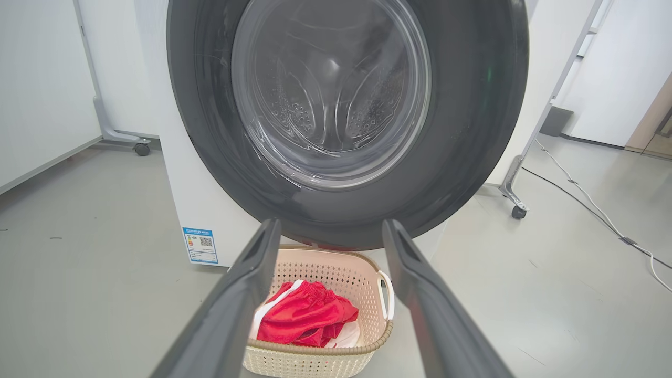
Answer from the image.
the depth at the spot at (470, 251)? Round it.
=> Its depth is about 89 centimeters.
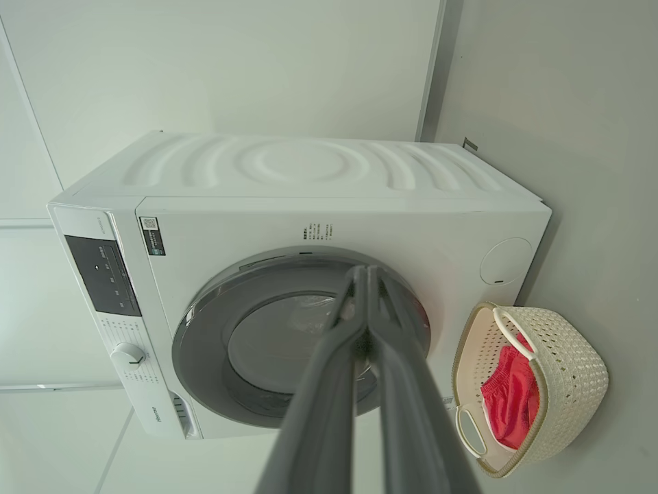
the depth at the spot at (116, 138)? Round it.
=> Its depth is about 97 centimeters.
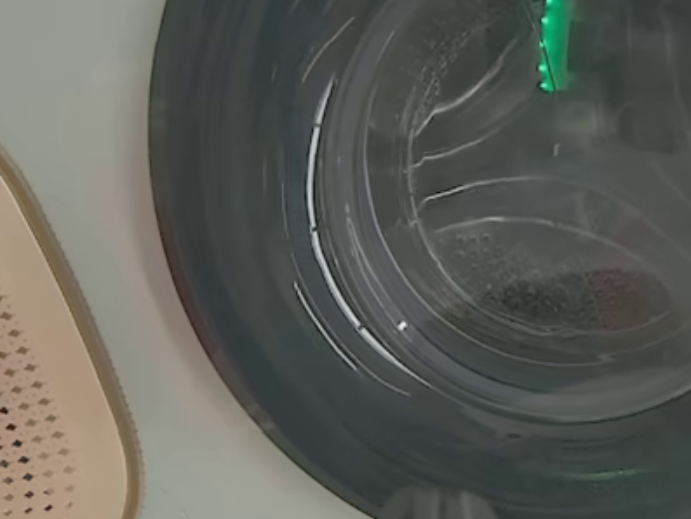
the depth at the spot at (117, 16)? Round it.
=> Its depth is about 53 centimeters.
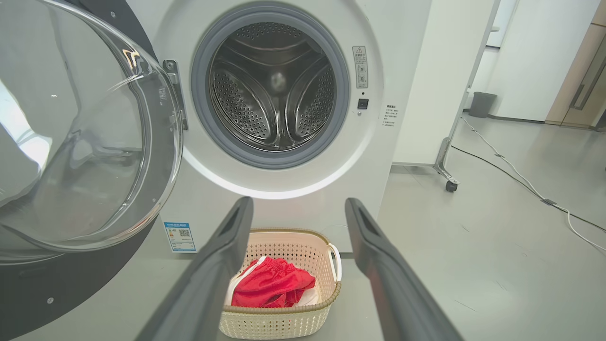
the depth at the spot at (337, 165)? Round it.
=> Its depth is about 55 centimeters.
